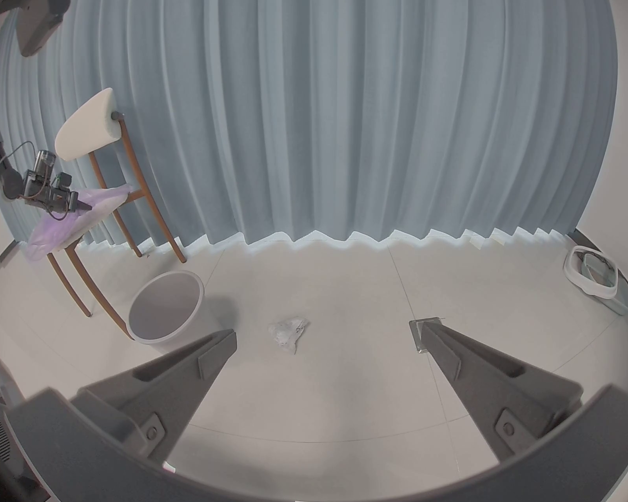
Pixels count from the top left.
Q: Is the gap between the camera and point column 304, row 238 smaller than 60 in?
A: Yes
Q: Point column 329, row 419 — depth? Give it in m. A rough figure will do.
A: Close to 0.43 m.
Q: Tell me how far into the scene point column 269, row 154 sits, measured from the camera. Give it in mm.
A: Approximately 724 mm.
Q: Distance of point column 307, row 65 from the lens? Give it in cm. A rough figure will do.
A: Somewhere near 51 cm.
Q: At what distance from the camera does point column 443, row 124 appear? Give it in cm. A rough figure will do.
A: It's 55 cm away.
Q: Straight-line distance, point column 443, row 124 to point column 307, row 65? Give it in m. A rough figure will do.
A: 0.52 m
